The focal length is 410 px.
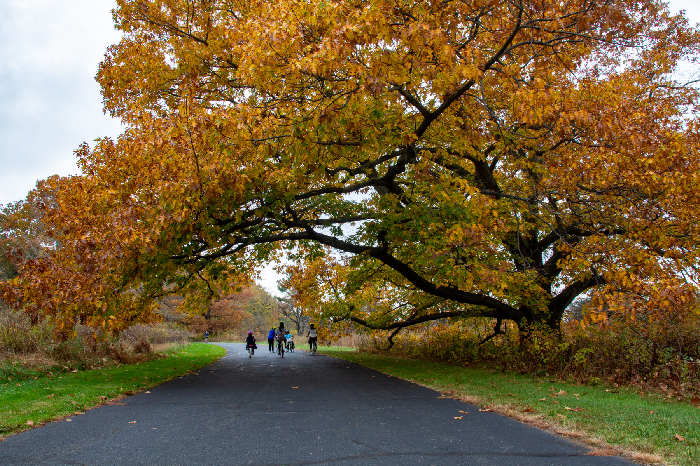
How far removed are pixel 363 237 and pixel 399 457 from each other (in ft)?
29.3

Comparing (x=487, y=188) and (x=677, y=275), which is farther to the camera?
(x=487, y=188)

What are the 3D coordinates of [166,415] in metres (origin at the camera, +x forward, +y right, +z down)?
(6.35, -2.86, 2.84)

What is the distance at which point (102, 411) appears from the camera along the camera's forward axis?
662cm

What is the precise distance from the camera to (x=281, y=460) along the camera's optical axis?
13.4 feet

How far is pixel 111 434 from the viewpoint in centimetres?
518

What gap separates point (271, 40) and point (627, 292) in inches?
256

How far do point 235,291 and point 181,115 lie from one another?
740 cm

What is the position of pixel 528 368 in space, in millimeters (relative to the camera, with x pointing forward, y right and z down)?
(11484, 5021, 3819)

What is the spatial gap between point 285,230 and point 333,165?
406cm

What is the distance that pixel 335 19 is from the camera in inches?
238

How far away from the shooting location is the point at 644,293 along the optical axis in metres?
6.04

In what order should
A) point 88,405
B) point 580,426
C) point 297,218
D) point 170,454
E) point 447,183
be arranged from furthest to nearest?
1. point 297,218
2. point 447,183
3. point 88,405
4. point 580,426
5. point 170,454

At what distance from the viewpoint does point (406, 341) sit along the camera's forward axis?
20.0 m

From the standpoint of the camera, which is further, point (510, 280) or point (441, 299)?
point (441, 299)

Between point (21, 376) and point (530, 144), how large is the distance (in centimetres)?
1281

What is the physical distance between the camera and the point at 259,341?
62.6m

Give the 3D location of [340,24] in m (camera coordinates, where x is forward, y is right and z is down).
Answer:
(6.07, -0.14, -3.10)

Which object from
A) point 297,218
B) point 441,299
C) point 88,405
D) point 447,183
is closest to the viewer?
point 88,405

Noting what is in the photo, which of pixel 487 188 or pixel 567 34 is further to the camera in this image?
pixel 487 188

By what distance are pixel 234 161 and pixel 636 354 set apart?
9.38 meters

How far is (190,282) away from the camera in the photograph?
12523 mm

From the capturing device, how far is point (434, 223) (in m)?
9.10
